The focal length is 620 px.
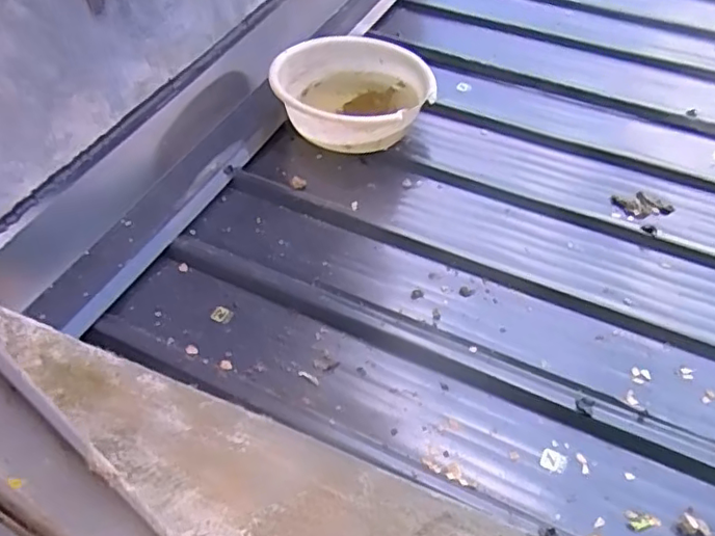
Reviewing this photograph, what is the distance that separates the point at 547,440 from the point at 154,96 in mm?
988

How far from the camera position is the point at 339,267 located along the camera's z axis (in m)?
1.162

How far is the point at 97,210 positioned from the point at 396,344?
65.5cm

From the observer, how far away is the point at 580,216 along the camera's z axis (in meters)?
1.240

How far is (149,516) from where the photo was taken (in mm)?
173

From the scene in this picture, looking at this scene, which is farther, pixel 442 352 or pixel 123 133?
pixel 123 133

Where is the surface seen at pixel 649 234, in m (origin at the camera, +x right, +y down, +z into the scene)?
(0.567, -0.066, 1.207)

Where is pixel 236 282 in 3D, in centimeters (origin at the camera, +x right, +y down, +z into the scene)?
(-22.5, 2.6, 115.0)

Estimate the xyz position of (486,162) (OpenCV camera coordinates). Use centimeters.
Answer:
(28.4, -23.2, 136.1)

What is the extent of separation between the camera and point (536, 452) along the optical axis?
917mm

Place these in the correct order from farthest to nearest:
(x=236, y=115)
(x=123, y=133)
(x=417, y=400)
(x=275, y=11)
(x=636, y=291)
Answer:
(x=275, y=11) → (x=236, y=115) → (x=123, y=133) → (x=636, y=291) → (x=417, y=400)

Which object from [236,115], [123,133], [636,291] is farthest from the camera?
[236,115]

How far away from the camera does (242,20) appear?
1458 mm

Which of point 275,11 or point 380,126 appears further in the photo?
point 275,11

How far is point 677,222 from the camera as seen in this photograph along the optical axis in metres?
1.223

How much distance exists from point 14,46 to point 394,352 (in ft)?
2.678

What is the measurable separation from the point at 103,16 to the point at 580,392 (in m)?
1.083

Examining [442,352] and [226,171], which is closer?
[442,352]

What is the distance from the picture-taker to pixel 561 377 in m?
0.989

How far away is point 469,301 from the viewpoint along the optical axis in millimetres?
1095

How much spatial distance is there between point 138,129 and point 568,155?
36.15 inches

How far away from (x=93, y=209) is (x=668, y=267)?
1110 millimetres

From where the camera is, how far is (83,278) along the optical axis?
1.159 m
